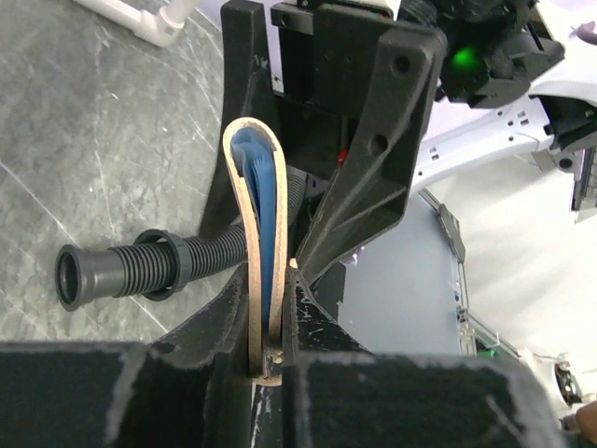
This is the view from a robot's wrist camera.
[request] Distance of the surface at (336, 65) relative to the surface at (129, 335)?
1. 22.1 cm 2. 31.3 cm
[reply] 2.
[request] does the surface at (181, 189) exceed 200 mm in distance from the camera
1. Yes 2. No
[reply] 1.
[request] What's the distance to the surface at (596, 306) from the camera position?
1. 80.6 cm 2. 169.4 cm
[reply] 2.
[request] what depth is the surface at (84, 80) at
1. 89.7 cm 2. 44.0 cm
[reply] 2.
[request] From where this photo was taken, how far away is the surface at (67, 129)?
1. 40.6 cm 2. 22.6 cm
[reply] 1.
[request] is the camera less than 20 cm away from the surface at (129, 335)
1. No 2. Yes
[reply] 1.
